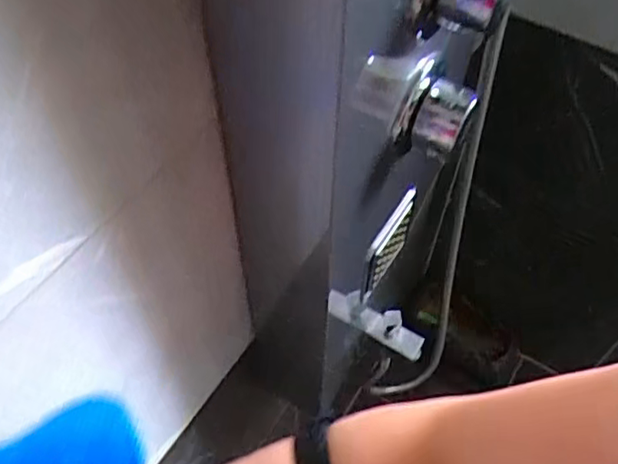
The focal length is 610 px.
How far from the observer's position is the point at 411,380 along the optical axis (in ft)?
3.244

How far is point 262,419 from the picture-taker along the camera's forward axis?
643 mm

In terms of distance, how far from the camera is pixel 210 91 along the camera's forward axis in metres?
0.332

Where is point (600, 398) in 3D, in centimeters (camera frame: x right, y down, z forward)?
(13.8, 7.9, 28.6)

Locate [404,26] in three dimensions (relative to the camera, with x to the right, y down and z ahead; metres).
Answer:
(0.055, -0.118, 0.349)

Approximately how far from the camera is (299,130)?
0.511 meters

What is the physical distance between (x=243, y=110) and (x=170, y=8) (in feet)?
0.706

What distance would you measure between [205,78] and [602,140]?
78.8 cm

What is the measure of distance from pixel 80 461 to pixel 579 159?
2.863 ft

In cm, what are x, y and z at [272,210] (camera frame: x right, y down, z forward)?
(-3.9, -2.3, 64.8)

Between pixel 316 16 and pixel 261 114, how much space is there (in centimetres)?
19.1

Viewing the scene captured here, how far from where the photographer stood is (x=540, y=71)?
716mm

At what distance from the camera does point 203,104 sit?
0.340 metres

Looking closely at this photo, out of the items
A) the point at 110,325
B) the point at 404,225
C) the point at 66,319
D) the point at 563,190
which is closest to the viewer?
the point at 66,319

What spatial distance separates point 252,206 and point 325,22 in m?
0.351

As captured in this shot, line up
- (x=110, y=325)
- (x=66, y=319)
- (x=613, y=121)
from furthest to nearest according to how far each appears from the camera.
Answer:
1. (x=613, y=121)
2. (x=110, y=325)
3. (x=66, y=319)

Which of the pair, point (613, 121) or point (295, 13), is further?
point (613, 121)

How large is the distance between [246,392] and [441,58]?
1.290 ft

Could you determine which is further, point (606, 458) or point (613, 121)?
point (613, 121)

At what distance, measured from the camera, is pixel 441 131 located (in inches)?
15.56

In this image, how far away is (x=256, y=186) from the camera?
619mm

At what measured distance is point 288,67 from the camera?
0.416 meters

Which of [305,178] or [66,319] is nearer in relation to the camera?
[66,319]
